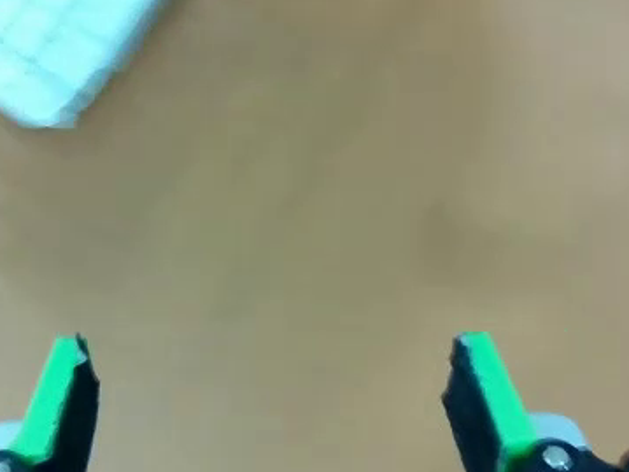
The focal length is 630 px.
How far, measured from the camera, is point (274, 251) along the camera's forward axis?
0.39 m

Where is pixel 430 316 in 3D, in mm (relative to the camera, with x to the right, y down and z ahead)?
(69, 48, 375)

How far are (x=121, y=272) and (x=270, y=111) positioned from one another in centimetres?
13.9

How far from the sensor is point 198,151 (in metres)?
0.39

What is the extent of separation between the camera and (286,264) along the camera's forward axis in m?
0.38

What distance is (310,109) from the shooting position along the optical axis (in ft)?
1.28

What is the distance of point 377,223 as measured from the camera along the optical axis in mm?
382

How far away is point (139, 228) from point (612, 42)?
1.109 ft

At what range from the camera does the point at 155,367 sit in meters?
0.38

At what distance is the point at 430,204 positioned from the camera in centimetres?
38.1

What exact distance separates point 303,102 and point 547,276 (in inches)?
7.31

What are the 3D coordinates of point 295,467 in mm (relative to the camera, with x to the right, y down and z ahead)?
(-11, 142, 372)

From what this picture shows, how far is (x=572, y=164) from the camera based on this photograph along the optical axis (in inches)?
14.89

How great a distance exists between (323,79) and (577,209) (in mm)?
180

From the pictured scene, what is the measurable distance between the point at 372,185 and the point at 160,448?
0.21 m

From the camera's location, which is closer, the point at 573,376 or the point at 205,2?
the point at 573,376

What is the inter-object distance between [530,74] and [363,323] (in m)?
0.19

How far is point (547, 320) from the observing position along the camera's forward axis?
0.37 meters

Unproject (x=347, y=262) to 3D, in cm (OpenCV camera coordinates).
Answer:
(2.0, 1.6, 38.1)
